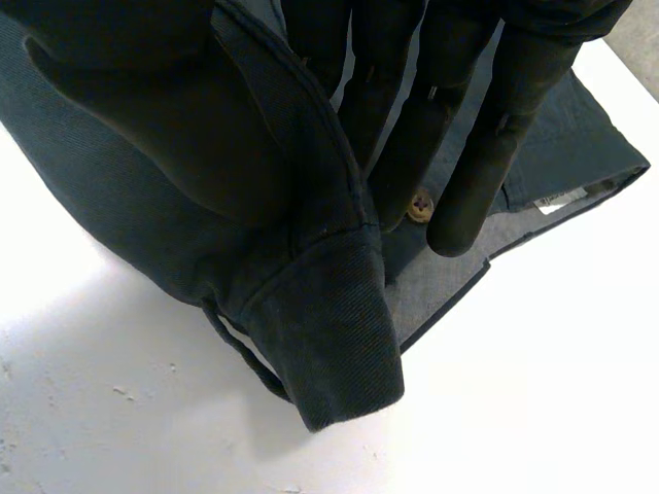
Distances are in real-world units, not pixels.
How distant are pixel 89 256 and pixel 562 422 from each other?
224 millimetres

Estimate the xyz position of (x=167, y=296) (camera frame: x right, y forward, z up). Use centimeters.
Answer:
(-5.6, 14.3, -1.9)

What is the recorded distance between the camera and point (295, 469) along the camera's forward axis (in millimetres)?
136

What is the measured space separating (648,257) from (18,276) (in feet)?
1.328

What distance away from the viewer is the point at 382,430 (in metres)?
0.156

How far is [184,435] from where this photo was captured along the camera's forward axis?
12.7 centimetres

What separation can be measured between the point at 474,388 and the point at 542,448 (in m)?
0.043

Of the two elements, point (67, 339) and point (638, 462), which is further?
point (638, 462)

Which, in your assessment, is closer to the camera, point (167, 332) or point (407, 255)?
point (167, 332)

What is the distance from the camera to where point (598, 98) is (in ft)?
1.487

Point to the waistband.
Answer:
(331, 341)

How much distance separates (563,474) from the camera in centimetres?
18.5

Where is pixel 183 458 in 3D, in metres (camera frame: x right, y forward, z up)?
(-0.044, 0.124, -0.066)

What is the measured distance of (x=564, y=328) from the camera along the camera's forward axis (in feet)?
0.767

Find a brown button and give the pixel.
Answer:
[421, 205]

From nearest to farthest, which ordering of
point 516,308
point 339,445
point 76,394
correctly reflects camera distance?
point 76,394
point 339,445
point 516,308

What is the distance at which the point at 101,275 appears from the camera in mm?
136

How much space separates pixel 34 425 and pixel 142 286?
4.9 centimetres

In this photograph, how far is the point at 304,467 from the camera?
0.138m
